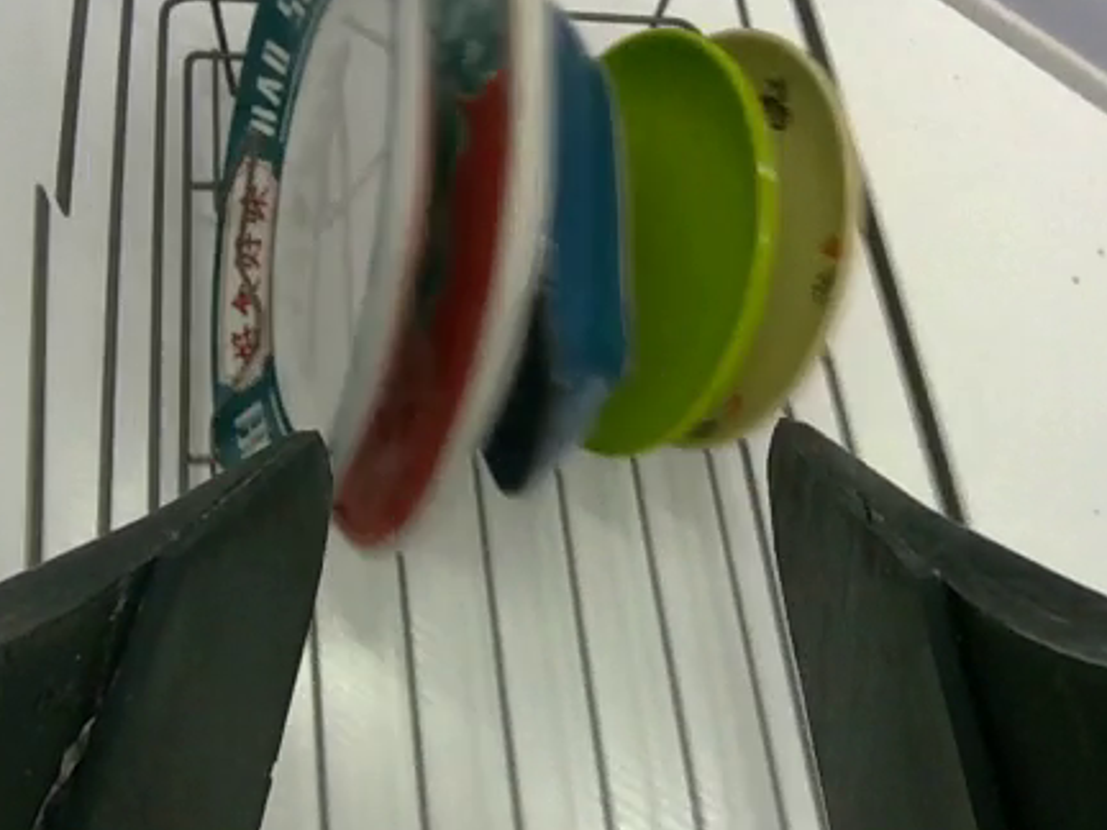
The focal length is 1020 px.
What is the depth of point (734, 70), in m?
0.293
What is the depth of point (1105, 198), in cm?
50.8
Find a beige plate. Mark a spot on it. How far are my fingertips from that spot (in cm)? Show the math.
Where the fingertips would meet: pixel (548, 453), depth ≈ 14.9 cm
Beige plate: pixel (821, 180), depth ≈ 29.3 cm
Ahead = object depth − fingertip depth = 29.3 − 14.9 = 14.4 cm
Right of the fingertips ≈ 7.4 cm
Down from the fingertips ≈ -6.0 cm
Distance = √(ahead² + right² + down²) = √(14.4² + 7.4² + (-6.0)²) = 17.3 cm
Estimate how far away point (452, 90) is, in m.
0.213
